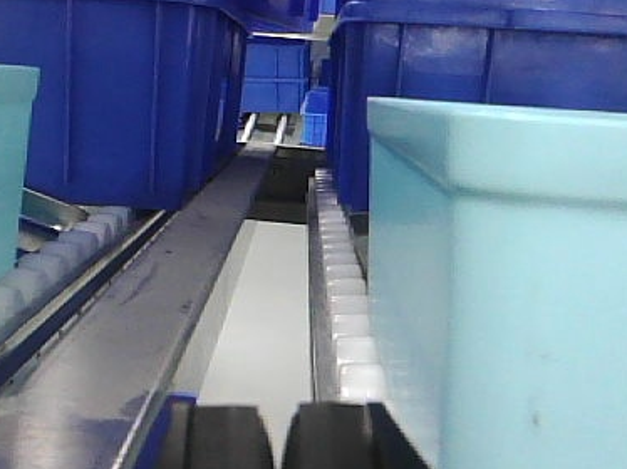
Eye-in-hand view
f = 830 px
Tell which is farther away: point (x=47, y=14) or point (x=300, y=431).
Point (x=47, y=14).
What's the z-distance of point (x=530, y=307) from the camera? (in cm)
20.8 cm.
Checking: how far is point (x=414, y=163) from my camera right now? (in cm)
26.5 cm.
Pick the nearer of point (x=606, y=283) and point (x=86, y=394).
Point (x=606, y=283).
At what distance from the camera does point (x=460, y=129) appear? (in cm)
19.8 cm.
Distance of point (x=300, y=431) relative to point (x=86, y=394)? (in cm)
20.0 cm.
